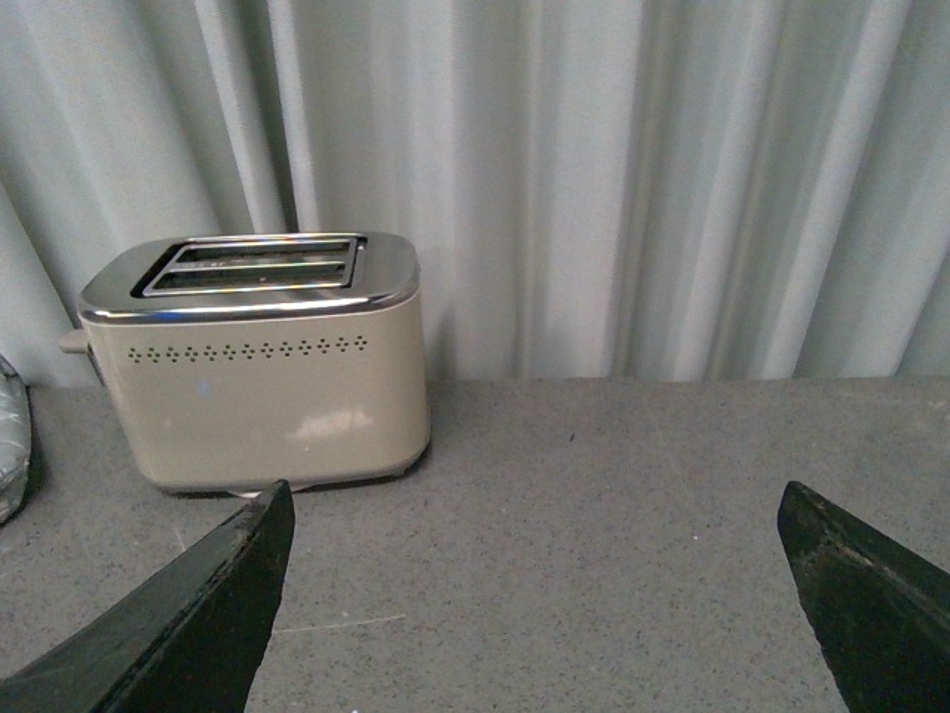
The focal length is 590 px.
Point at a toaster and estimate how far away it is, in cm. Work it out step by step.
Pixel: (259, 360)
Edges: (98, 371), (421, 353)
Span in the image = √((421 − 98)² + (371 − 353)²) = 324 px
True span ≈ 24.0 cm
Depth = focal length × true span ÷ span in the image = 590 × 24.0 ÷ 324 = 43.7 cm
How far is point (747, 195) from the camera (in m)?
0.580
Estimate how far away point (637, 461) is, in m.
0.545
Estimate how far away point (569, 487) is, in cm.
51.3
